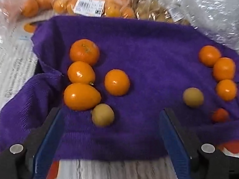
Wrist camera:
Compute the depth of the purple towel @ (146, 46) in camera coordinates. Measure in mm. Approx. 320 millimetres.
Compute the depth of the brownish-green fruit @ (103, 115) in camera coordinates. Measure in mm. Approx. 197 millimetres.
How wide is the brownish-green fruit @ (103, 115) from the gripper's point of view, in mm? Approx. 25 millimetres.
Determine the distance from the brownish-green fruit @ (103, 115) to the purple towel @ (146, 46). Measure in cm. Approx. 16 centimetres.
